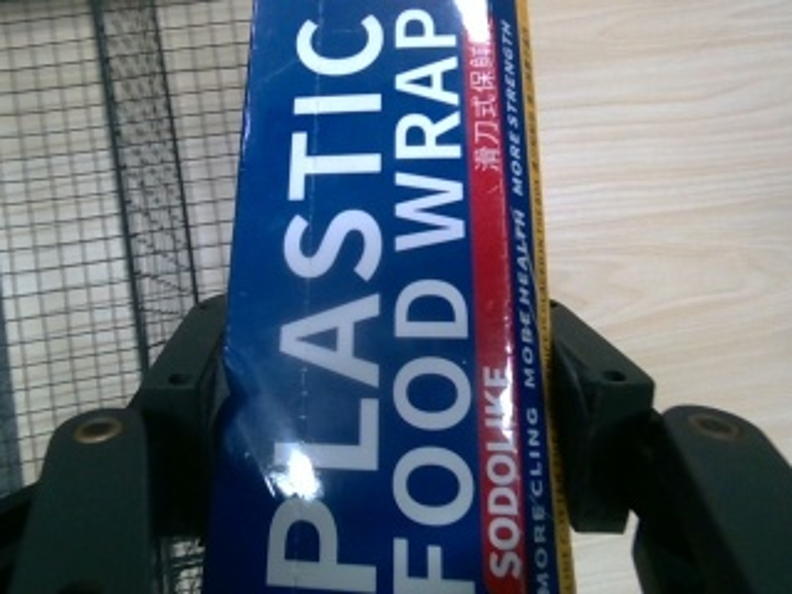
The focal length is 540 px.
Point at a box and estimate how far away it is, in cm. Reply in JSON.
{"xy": [384, 488], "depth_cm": 7.4}
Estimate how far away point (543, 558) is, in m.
0.070
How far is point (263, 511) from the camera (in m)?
0.075
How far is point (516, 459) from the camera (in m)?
0.074
